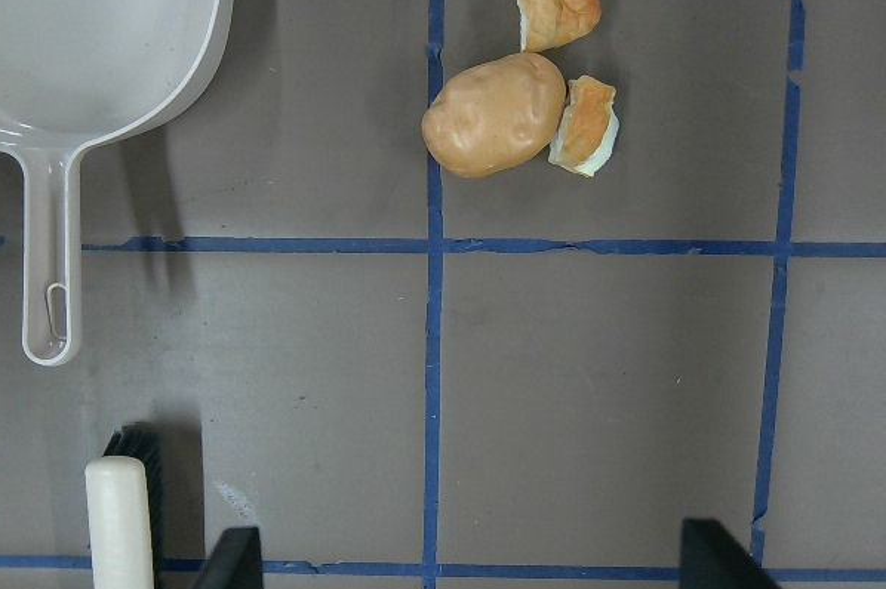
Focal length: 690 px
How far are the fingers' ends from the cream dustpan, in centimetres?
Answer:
Looks like 44.6 centimeters.
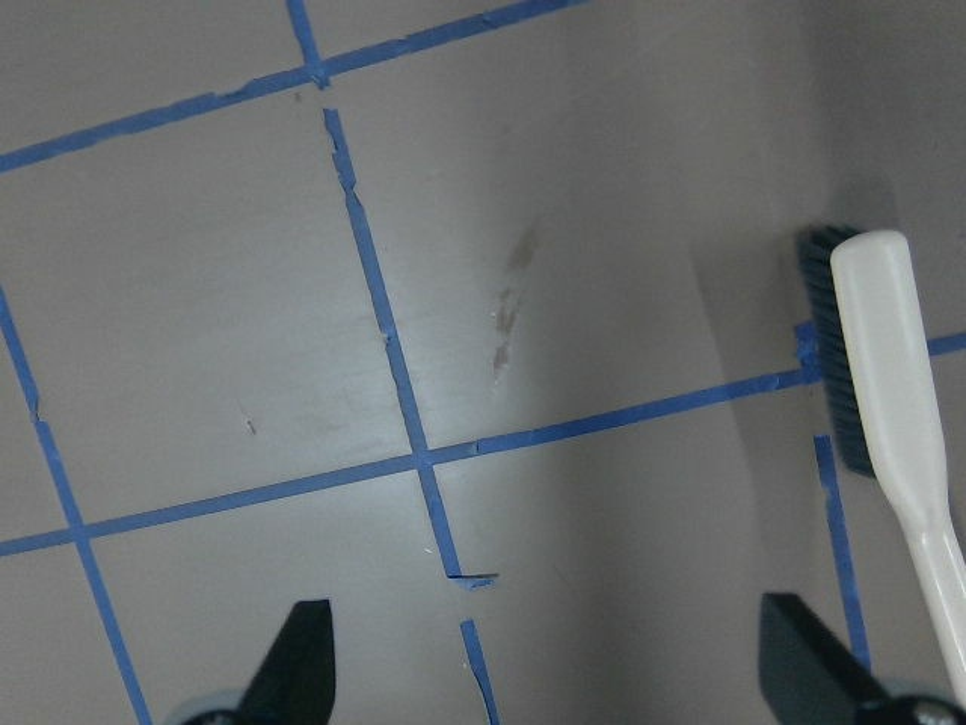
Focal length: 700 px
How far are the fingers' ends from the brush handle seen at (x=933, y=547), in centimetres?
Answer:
Looks like 31.1 centimeters.
